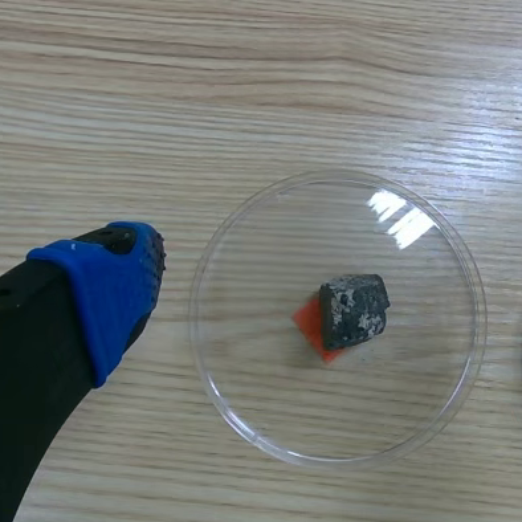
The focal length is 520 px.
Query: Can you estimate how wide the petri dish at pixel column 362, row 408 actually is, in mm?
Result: 100 mm wide.
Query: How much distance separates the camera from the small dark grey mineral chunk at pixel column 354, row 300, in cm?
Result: It's 15.7 cm away.
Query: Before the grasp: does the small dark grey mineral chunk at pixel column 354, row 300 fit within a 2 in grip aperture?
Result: yes
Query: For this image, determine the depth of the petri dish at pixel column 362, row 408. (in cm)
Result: Maybe 17.1 cm.
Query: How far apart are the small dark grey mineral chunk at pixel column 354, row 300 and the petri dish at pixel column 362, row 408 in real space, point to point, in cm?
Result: My estimate is 4.0 cm.
